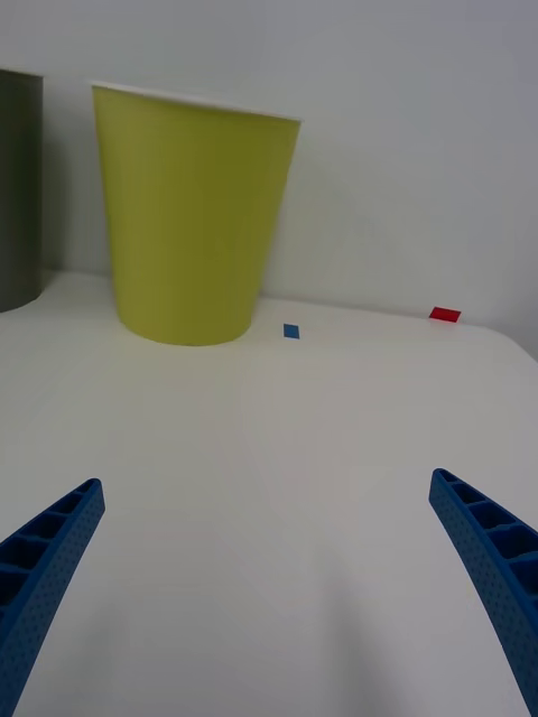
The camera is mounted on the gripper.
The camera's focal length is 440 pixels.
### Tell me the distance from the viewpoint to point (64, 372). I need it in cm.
Approx. 38.9 centimetres.

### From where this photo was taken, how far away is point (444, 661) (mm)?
Approx. 221 millimetres.

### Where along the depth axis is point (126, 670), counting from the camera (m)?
Approx. 0.197 metres.

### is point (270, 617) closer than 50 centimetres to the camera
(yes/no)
Yes.

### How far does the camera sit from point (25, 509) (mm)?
Approx. 262 millimetres.

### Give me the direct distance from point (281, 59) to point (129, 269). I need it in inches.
Approx. 11.4 inches.

